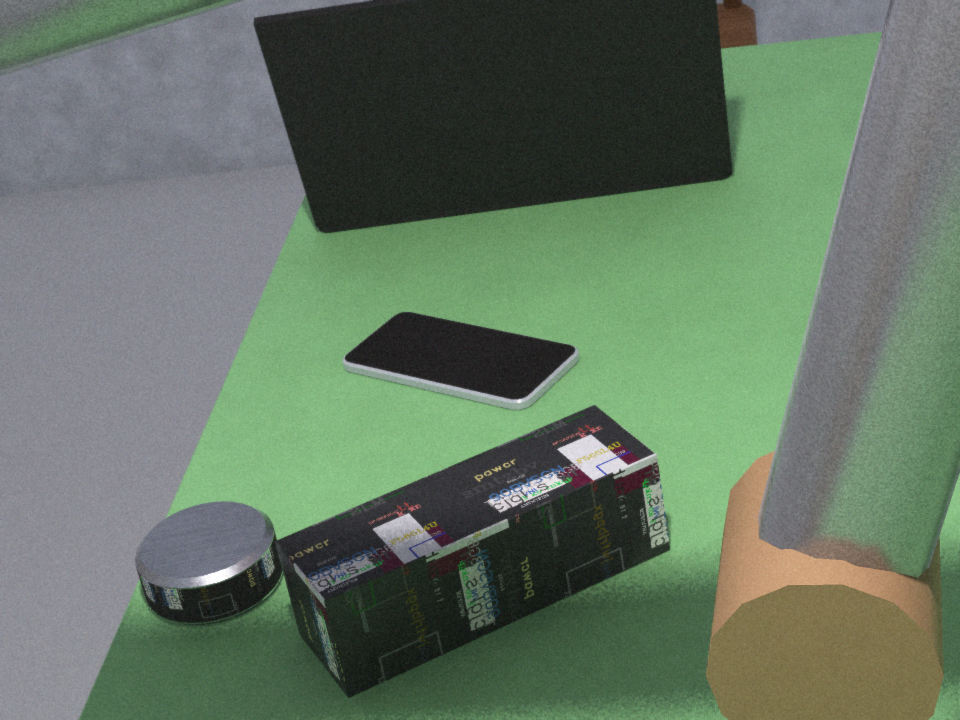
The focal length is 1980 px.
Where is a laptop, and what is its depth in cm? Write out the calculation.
Location: (495, 103)
Opposite edges: (285, 125), (722, 66)
Apparent span = sqrt((722 - 285)^2 + (125 - 66)^2) = 441 px
Real span: about 33.5 cm
Distance from the camera = focal length * real span / apparent span = 1980 * 33.5 / 441 = 150.4 cm
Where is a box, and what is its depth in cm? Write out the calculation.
Location: (473, 547)
Opposite edges: (297, 625), (658, 470)
Apparent span = sqrt((658 - 297)^2 + (625 - 470)^2) = 393 px
Real span: about 22.4 cm
Distance from the camera = focal length * real span / apparent span = 1980 * 22.4 / 393 = 112.9 cm
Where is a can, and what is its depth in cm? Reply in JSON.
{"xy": [209, 563], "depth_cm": 116.5}
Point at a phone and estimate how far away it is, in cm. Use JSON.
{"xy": [462, 360], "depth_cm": 137.4}
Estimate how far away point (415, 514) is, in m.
1.113
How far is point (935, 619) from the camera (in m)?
0.755
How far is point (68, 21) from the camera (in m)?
0.676
